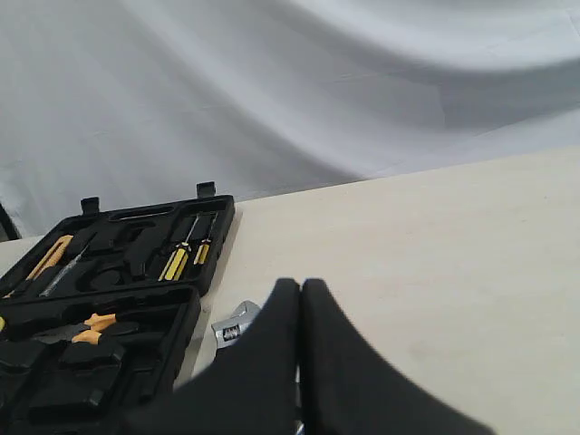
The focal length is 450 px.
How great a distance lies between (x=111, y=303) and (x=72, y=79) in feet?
1.522

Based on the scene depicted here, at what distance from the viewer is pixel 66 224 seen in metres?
0.656

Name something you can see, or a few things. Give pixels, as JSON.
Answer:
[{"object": "wrench", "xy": [234, 323]}]

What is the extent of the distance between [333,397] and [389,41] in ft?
2.299

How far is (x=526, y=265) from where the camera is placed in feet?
1.415

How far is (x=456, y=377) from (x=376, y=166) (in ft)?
1.615

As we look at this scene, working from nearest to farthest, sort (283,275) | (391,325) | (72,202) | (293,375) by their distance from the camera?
(293,375) < (391,325) < (283,275) < (72,202)

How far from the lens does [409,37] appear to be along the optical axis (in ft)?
2.268

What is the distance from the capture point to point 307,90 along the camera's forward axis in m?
0.742

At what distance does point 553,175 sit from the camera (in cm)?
58.3

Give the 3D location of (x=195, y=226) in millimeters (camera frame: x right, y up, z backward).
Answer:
(-124, -34, -588)

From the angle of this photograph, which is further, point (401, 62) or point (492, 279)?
point (401, 62)

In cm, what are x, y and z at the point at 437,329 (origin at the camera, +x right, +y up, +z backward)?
(12.3, -10.8, -37.5)

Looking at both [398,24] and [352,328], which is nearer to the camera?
[352,328]

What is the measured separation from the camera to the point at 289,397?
63 millimetres

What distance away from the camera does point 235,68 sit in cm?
73.5

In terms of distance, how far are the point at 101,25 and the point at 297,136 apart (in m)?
0.357

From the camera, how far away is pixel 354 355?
0.257 feet
